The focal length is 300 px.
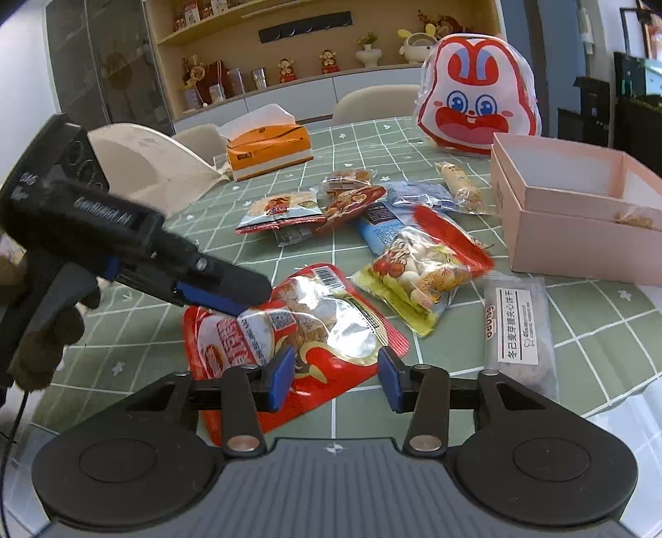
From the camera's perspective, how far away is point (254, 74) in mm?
1309

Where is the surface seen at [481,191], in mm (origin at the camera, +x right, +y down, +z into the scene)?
(176, -105, 327)

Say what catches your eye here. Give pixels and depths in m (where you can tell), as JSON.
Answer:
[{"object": "green checked tablecloth", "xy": [599, 323]}, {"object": "pink open box", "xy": [579, 215], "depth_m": 0.159}, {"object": "orange tissue box", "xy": [269, 150], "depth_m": 0.519}]

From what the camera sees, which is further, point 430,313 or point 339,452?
point 430,313

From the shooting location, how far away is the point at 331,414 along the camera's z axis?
0.488ft

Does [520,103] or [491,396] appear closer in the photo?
[491,396]

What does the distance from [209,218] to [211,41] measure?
154.8 cm

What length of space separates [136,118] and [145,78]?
25.2 cm

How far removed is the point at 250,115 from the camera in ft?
1.67

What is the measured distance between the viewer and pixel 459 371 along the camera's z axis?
0.15 m

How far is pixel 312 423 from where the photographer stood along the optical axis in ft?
0.48

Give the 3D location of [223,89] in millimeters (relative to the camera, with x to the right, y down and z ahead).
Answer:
(-570, -985, 1307)

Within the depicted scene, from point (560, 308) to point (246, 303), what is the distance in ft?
0.64

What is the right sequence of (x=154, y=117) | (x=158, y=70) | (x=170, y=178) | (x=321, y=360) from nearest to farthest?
(x=321, y=360)
(x=170, y=178)
(x=158, y=70)
(x=154, y=117)

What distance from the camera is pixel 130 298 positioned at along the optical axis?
27.7 cm

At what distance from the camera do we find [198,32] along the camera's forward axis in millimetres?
1106

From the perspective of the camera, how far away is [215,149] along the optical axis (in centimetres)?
121.8

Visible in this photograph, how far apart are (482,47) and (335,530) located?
1.796 ft
